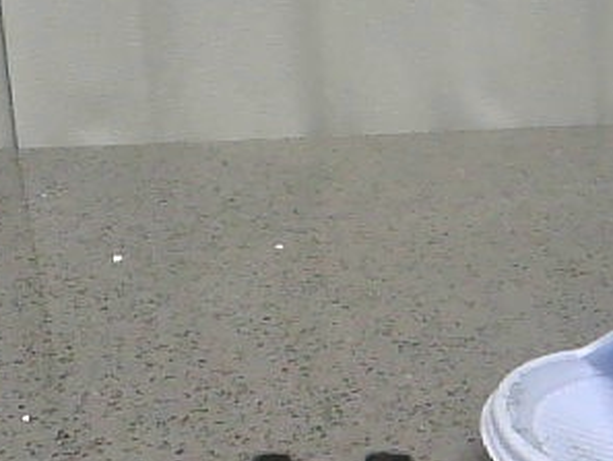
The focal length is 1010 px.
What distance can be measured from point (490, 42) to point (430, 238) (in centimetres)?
21.0

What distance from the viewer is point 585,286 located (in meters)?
0.409

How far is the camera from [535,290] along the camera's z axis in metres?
0.407

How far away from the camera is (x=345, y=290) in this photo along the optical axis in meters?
0.414

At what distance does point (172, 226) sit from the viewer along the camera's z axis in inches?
19.45

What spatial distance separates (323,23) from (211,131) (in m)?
0.096

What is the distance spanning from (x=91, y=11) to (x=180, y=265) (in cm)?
22.2

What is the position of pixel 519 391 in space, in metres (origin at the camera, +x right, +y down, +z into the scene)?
(0.058, 0.044, 0.275)

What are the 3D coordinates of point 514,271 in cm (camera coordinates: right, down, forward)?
(8.8, 1.7, 42.5)

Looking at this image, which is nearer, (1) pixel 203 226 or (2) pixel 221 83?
(1) pixel 203 226

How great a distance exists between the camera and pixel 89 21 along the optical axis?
23.75 inches

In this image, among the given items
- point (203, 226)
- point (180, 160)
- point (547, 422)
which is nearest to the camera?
point (547, 422)

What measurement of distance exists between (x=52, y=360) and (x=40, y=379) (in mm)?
14

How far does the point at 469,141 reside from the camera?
612mm

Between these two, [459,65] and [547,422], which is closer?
[547,422]

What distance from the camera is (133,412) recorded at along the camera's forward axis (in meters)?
0.331

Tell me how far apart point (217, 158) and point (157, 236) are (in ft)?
0.421

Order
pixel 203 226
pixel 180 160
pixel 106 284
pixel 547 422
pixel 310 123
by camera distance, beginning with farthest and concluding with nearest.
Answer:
pixel 310 123 → pixel 180 160 → pixel 203 226 → pixel 106 284 → pixel 547 422

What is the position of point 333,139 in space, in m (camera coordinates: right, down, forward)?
(0.017, -0.056, 0.629)

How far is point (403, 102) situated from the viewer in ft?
2.114

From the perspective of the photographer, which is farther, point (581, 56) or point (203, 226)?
point (581, 56)

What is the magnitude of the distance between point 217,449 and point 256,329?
81mm

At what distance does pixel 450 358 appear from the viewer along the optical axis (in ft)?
1.167
